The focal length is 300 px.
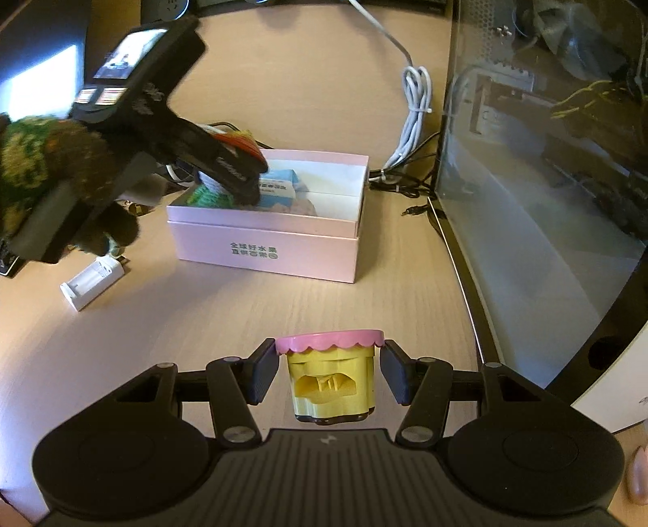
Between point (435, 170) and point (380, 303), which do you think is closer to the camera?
point (380, 303)

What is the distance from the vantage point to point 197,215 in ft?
0.860

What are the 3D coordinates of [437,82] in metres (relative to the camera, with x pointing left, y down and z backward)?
(-0.158, -0.280, -0.350)

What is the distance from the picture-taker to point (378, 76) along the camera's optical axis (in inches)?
14.11

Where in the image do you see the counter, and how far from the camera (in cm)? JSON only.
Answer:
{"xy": [203, 333], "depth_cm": 23.1}

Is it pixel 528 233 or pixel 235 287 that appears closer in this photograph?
pixel 528 233

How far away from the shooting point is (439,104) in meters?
0.366

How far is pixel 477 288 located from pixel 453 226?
9.5cm

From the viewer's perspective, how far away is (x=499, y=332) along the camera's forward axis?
193 mm

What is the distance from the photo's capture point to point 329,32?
0.322 metres

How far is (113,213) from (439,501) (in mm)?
218

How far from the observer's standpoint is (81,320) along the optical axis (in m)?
0.226

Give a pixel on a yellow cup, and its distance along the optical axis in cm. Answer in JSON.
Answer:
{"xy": [330, 381], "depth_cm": 12.0}

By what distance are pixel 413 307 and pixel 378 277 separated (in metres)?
0.049

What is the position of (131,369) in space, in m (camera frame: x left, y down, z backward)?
(0.156, 0.074, -0.195)

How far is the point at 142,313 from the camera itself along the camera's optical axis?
241mm

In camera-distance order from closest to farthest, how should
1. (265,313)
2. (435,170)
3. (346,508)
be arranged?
(346,508) < (265,313) < (435,170)

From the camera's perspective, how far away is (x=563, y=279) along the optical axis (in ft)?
0.413

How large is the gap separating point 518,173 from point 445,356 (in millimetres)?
150
